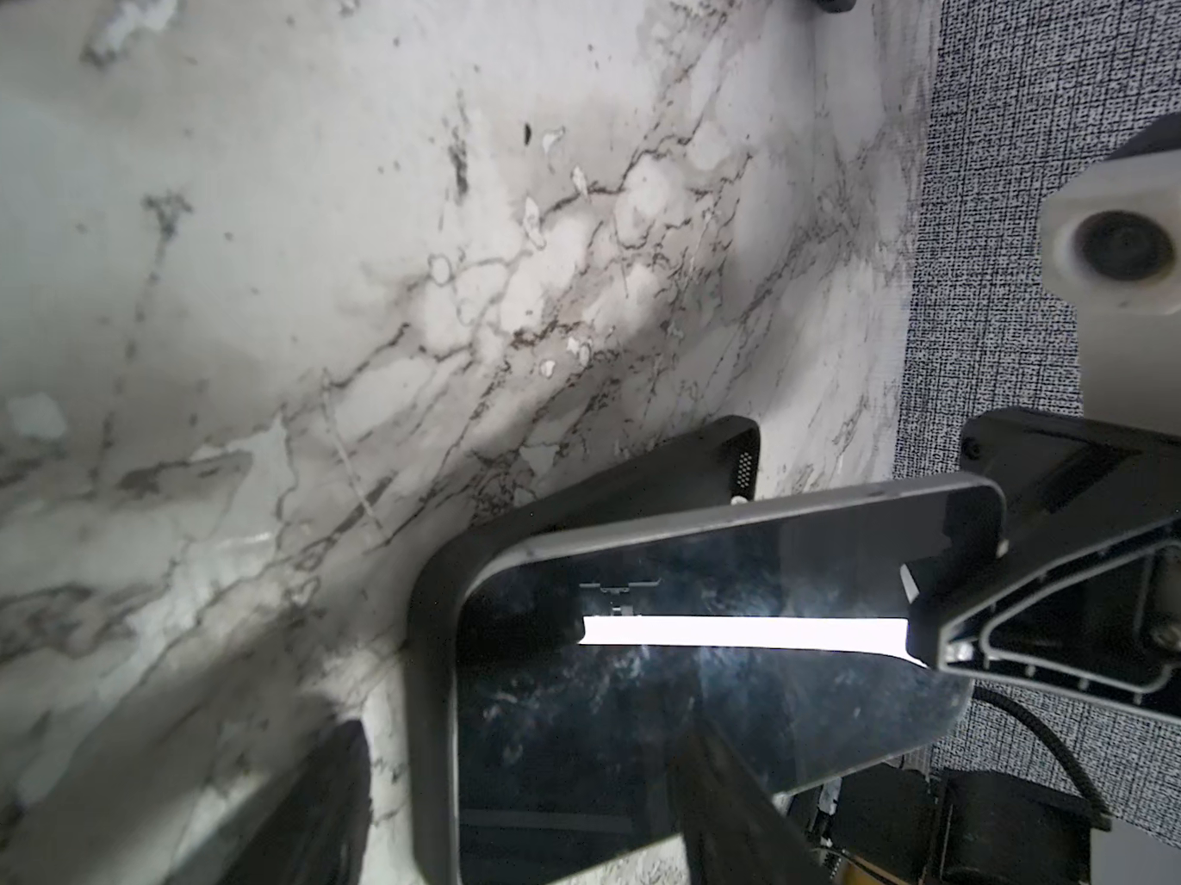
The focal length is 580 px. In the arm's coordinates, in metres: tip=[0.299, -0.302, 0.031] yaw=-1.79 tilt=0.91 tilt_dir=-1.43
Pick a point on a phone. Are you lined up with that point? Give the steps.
Phone: at (569, 714)
Spot straight below the gripper: (467, 729)
Gap right in the image ~ 0.019 m
Gap up in the image ~ -0.004 m
Image right, in the arm's axes = (cos(yaw), sin(yaw)) = (cos(-1.79), sin(-1.79)) = (-0.217, -0.976)
Image up, in the arm's axes = (-sin(yaw), cos(yaw)) = (0.976, -0.217)
Move = gap right * image right + gap up * image up = 0.019 * (-0.217, -0.976) + (-0.004) * (0.976, -0.217) = (-0.008, -0.018) m
New position = tip + move = (0.299, -0.302) + (-0.008, -0.018) = (0.291, -0.320) m
Distance to move = sqrt((-0.008)**2 + (-0.018)**2) = 0.01970 m
Lined up (within 0.02 m)? 0.01970 < 0.02, so yes
